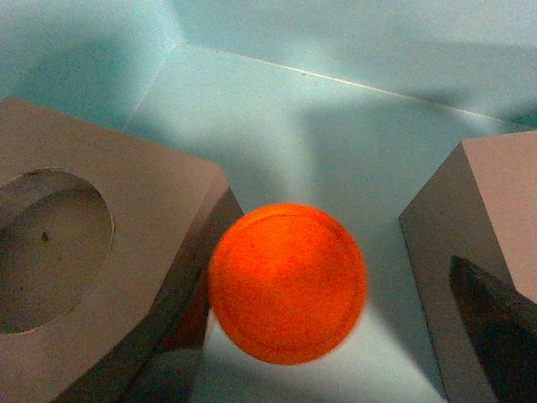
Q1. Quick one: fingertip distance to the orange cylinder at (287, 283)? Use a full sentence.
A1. From the fingertips, the distance to the orange cylinder at (287, 283) comes to 0.9 centimetres.

